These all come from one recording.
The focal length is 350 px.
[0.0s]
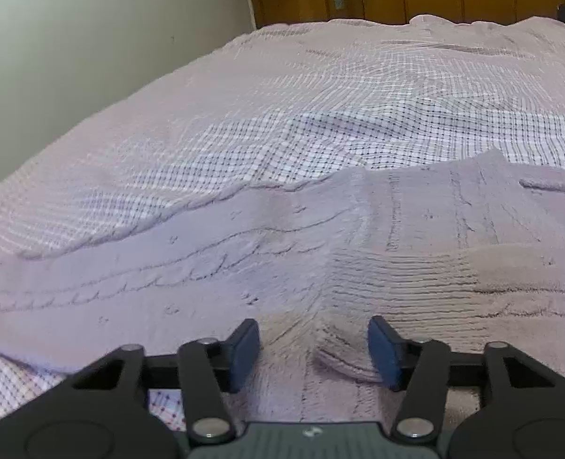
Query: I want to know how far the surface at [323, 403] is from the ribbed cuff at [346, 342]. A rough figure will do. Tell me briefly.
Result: About 29 mm, straight-line.
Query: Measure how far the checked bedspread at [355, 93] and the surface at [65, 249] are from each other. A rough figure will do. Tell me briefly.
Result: Best guess: 384 mm.
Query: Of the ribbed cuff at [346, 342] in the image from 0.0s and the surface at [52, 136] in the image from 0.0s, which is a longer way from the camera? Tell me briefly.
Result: The farther one is the surface at [52, 136] in the image from 0.0s.
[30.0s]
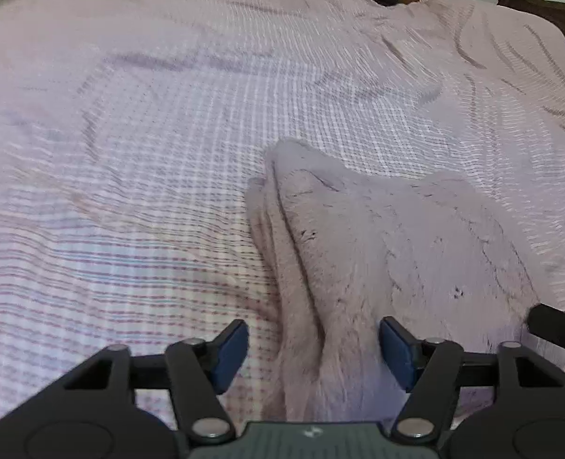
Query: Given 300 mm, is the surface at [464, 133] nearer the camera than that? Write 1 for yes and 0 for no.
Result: 0
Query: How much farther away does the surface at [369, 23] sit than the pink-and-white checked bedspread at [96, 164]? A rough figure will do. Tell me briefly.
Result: 656 mm more distance.
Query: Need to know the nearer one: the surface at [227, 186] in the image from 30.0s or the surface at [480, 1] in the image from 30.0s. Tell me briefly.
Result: The surface at [227, 186] in the image from 30.0s.
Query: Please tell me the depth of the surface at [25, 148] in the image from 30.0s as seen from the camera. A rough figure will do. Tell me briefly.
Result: Somewhere near 248 mm.
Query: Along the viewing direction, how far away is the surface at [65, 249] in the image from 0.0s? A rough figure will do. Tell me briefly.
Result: That's 276 mm.
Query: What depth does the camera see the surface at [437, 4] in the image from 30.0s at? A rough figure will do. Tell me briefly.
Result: About 1212 mm.
